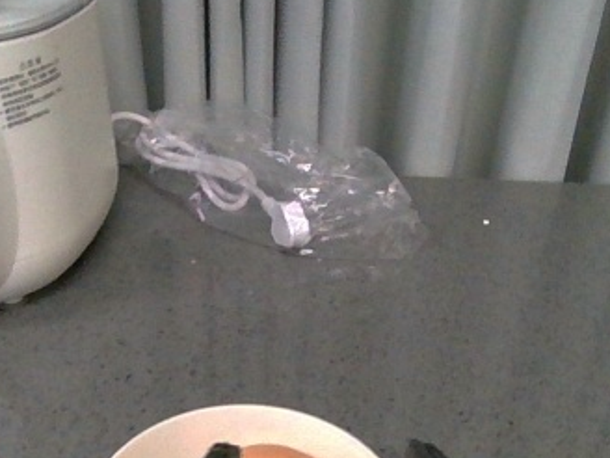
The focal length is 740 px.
For this image, determine the depth of the point at (367,185). Answer: 53.4 centimeters
distance from camera to the point at (248,25)? Answer: 60.7 centimeters
the point at (490,213) vs the point at (151,432), which is further away Answer: the point at (490,213)
Range to the point at (577,161)? Answer: 69.5 centimeters
the depth at the point at (41,159)? Answer: 40.7 centimeters
How far from the camera would you say the point at (328,34) is? Answer: 61.6 centimeters
So how far is the point at (41,159) from the point at (151,432)? Answer: 18.8 centimeters
